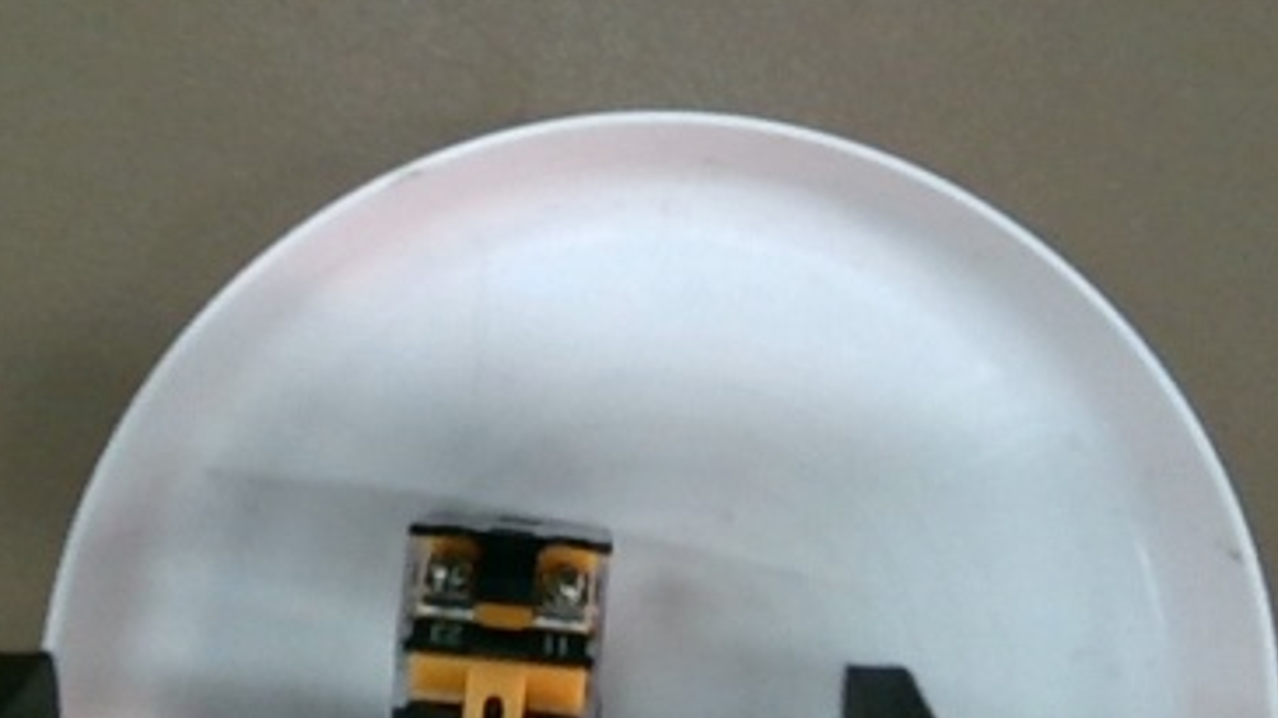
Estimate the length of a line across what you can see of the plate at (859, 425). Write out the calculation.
Real size ≈ 17.7 cm
Opposite edges: (61, 576), (1258, 576)
Apparent size = 1258 - 61 = 1197 px
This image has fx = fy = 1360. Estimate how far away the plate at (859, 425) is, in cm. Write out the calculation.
Depth = focal length × real size / apparent size = 1360 × 17.7 / 1197 = 20.1 cm
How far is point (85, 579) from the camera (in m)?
0.202
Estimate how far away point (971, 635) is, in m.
0.208
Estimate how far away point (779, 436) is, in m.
0.207
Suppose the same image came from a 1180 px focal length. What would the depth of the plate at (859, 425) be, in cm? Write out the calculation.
Depth = focal length × real size / apparent size = 1180 × 17.7 / 1197 = 17.4 cm
